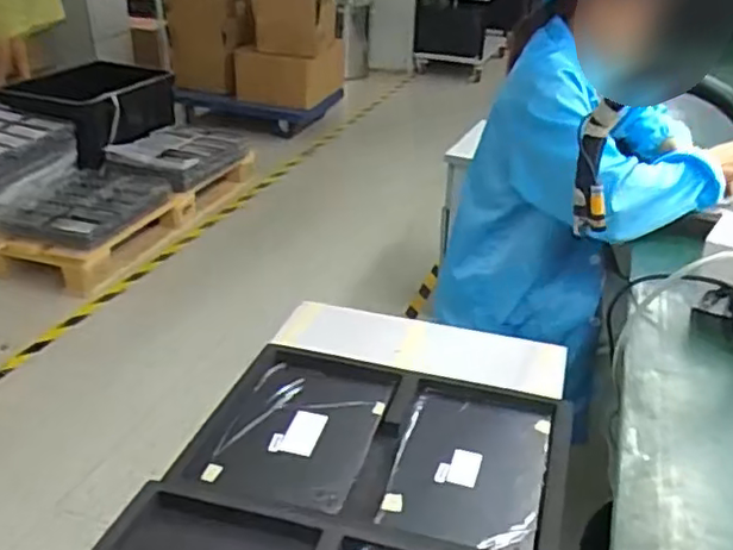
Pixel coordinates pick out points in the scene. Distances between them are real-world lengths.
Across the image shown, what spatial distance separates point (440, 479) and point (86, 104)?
7.071 ft

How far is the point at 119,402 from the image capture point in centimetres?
175.2

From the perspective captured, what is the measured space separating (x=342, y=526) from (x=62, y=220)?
5.605 ft

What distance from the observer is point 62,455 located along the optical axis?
1.61 meters

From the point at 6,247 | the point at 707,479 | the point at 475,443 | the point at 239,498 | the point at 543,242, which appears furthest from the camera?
the point at 6,247

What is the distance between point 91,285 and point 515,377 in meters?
1.55

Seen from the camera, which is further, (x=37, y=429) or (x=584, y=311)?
(x=37, y=429)

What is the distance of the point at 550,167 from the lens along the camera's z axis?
1.27 meters

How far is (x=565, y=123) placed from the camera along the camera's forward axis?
1.19m

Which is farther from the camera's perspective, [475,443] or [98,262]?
[98,262]

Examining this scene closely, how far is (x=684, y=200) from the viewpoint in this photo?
1.12 meters

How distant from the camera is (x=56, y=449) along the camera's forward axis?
1626mm

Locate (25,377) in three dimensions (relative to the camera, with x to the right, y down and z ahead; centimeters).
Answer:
(-83.9, 25.4, 183.0)

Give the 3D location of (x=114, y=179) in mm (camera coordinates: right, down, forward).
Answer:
(-824, -314, 2419)

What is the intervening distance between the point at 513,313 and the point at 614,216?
31.1 centimetres

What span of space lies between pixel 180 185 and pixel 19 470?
1.10 m

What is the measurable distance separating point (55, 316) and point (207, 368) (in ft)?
1.83

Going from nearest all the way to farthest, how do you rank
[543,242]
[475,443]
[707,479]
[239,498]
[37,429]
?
[707,479] → [239,498] → [475,443] → [543,242] → [37,429]

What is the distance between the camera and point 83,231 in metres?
2.14

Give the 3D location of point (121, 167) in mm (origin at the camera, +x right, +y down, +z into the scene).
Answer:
(-818, -361, 2470)

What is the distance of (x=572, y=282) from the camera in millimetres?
1298

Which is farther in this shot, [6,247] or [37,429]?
[6,247]

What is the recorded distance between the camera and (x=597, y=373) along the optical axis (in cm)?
135.7
